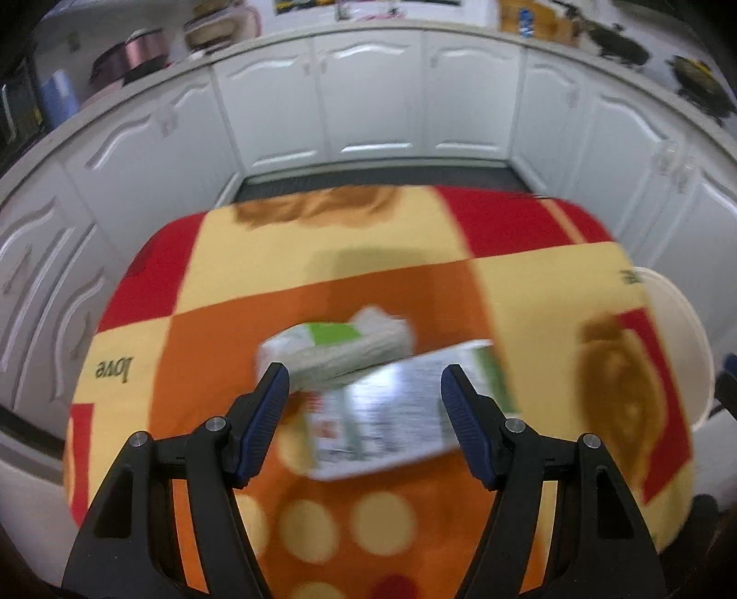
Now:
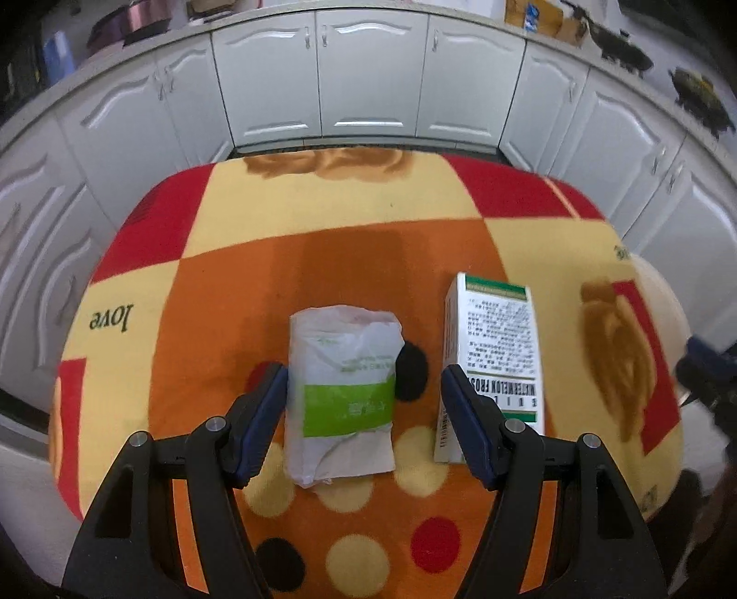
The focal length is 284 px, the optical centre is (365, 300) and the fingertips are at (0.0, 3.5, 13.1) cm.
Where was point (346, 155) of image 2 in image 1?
[331, 198]
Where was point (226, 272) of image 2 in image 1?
[212, 330]
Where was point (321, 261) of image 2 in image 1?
[299, 317]
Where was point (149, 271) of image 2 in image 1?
[146, 326]
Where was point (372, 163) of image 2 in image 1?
[357, 204]
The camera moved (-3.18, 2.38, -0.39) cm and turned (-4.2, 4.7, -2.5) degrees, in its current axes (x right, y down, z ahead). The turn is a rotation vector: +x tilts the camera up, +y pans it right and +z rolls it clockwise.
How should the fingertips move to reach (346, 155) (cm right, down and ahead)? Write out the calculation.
Match in image 1: (331, 198)
Lens distortion: small
With the camera's turn undone = (331, 198) rotated by (4.2, -4.7, 2.5) degrees = (311, 170)
Shift in x = 311 - 346 = -35 px
Pixels from centre = 311 - 365 = -54 px
Depth = (focal length * move right - pixels from centre * move ahead) / shift = (284 * (-3.18) - (-54) * (-0.39)) / (-35) = (-903.12 - 21.06) / (-35) = -924.18 / (-35) = 26.4 cm
Right of the camera ~ -2.0 cm
Down from the camera ~ -14.9 cm
From the fingertips = (right, down, depth) - fingertips = (-2.0, -14.9, 26.4) - (0.0, 3.5, 13.1) = (-2.0, -18.4, 13.3) cm
Between the fingers? no
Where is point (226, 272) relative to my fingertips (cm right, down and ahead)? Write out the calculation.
Match in image 1: (212, 330)
Lens distortion: too large to triangulate
Depth by eye ~ 18.7 cm
Right of the camera ~ -10.0 cm
Down from the camera ~ -2.0 cm
From the fingertips = (right, down, depth) - fingertips = (-10.0, -2.0, 18.7) - (0.0, 3.5, 13.1) = (-10.0, -5.5, 5.6) cm
Between the fingers? no
